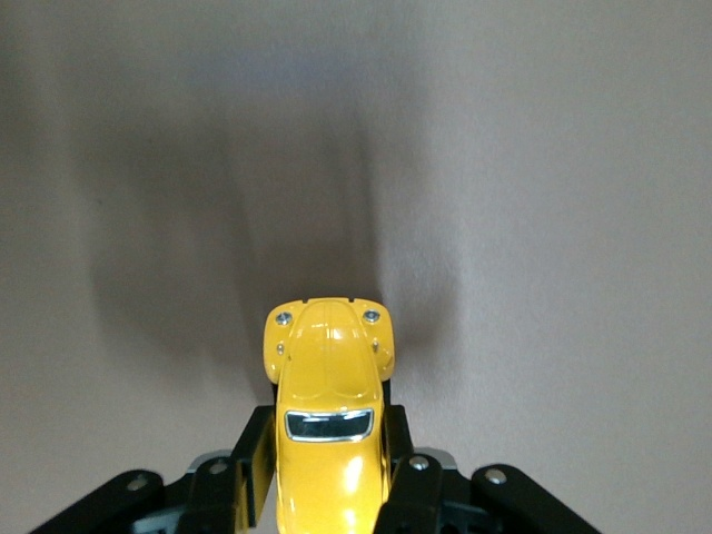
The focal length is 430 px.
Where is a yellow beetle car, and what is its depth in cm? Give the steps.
Pixel: (329, 358)
Opposite edges: (276, 416), (382, 416)
Span in pixels = 382 − 276 = 106 px
Actual span ≈ 3.2 cm
Depth = focal length × actual span ÷ span in pixels = 430 × 3.2 ÷ 106 = 13.0 cm
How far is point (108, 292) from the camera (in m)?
0.17
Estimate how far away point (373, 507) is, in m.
0.13
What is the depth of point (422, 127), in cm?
15.7
